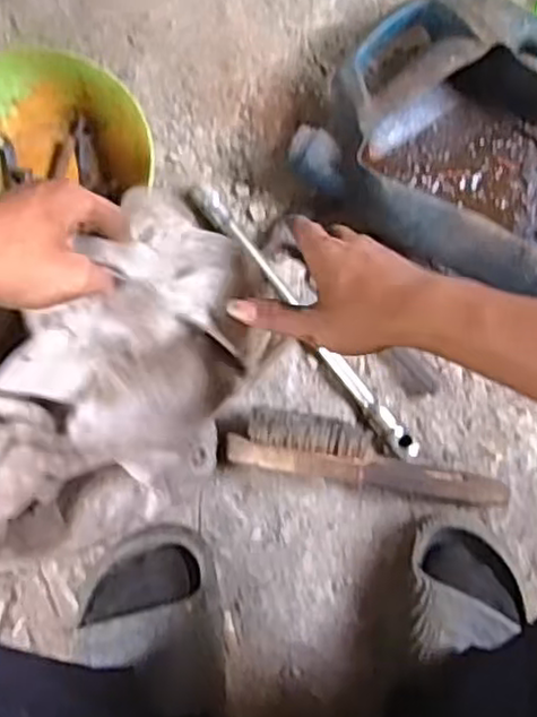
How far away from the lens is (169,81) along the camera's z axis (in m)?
0.731

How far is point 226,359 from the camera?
1.984 feet

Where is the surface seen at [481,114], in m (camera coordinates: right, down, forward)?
(0.202, -0.232, 0.722)

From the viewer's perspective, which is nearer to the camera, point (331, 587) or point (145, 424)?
point (145, 424)

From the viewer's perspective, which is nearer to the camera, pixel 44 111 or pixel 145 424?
pixel 145 424

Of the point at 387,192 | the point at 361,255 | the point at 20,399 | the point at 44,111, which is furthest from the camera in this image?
the point at 44,111

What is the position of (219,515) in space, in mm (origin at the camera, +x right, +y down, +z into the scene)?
(-43, 135, 697)

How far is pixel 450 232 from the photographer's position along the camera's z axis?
2.122 ft

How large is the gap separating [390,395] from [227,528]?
0.186 m

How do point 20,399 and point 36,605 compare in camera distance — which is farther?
point 36,605

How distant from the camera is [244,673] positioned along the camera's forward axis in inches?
27.02

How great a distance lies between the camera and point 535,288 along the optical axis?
63.9 cm

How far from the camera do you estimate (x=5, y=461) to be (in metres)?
0.567

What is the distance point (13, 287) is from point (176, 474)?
26.7cm

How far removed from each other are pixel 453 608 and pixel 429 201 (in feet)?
1.070

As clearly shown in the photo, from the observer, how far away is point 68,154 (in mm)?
714

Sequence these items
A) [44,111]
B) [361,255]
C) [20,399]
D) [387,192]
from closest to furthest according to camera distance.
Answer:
[361,255] < [20,399] < [387,192] < [44,111]

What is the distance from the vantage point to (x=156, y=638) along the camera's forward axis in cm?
60.8

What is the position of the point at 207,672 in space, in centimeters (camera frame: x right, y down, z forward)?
(-4.6, 23.6, 61.1)

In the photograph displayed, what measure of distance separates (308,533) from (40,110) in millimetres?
454

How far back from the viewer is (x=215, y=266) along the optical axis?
1.877ft

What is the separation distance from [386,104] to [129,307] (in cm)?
30.5

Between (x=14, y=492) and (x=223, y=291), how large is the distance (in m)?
0.210
